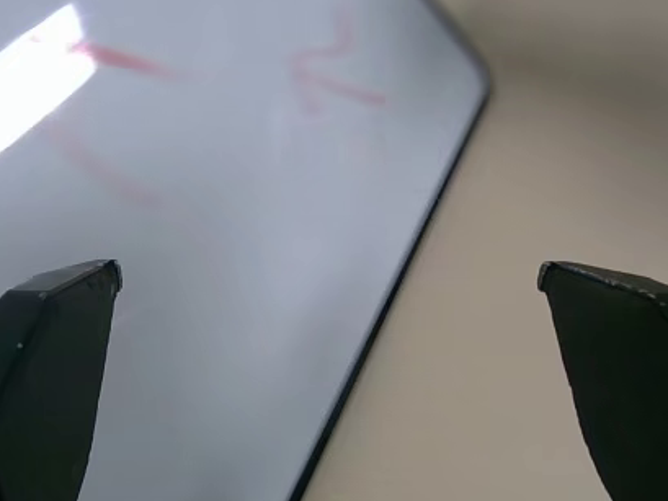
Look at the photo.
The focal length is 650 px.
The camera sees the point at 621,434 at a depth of 0.085 m.
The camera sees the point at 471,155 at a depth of 0.274 m.
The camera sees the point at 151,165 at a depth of 0.182 m.
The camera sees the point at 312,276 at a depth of 0.212 m.
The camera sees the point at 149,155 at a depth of 0.182 m.
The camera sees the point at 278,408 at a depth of 0.194 m.
